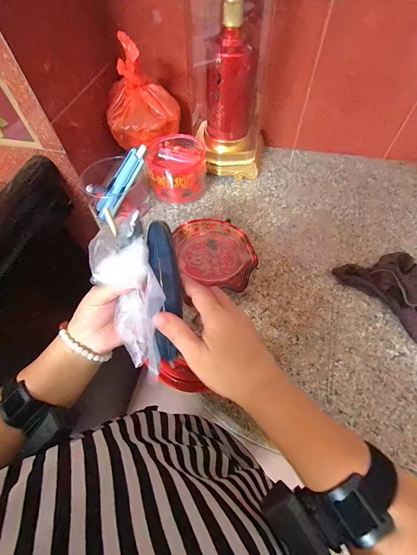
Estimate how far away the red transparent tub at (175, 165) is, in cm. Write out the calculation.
Edges: (178, 134), (178, 204)
True size: about 14.2 cm
Size in pixels = 204 - 134 = 70 px
Focal length: about 260 px
Distance from the camera = focal length * true size / size in pixels = 260 * 14.2 / 70 = 52.7 cm
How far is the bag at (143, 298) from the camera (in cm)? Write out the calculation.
Edges: (107, 225), (155, 376)
True size: about 17.2 cm
Size in pixels = sqrt((155 - 107)^2 + (376 - 225)^2) = 158 px
Distance from the camera = focal length * true size / size in pixels = 260 * 17.2 / 158 = 28.3 cm
